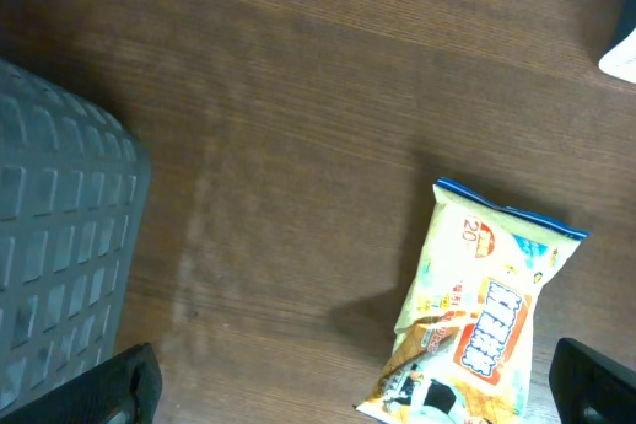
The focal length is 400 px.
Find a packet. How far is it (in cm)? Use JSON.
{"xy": [448, 393], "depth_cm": 31.2}
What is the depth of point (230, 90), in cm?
34.7
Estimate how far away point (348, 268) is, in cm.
35.7
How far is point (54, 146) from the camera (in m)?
0.210
